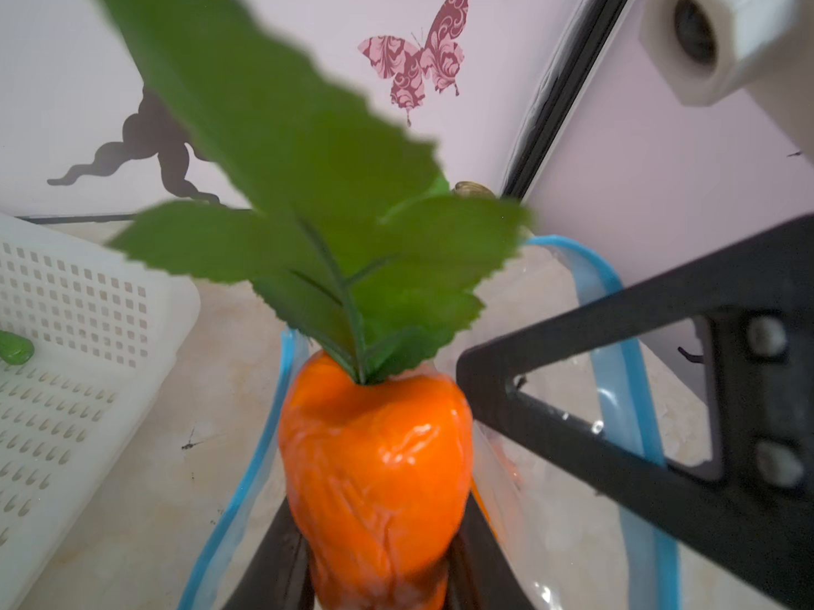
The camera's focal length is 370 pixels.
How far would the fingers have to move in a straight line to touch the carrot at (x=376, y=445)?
Close to 4.2 centimetres.
